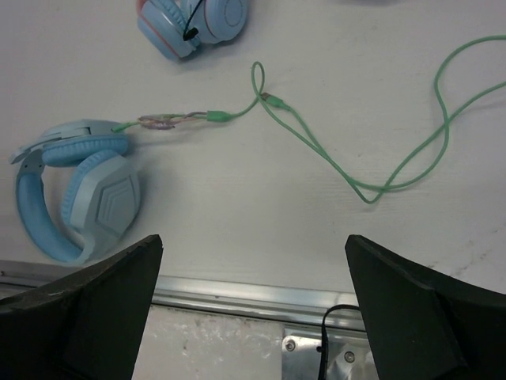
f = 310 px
Measured sideways from the fingers, the position of the headphones seen at (100, 203) is 176 millimeters left.
For the fingers to line up with the blue ear cup seen at (160, 21), the hand should shift 111 millimeters left.
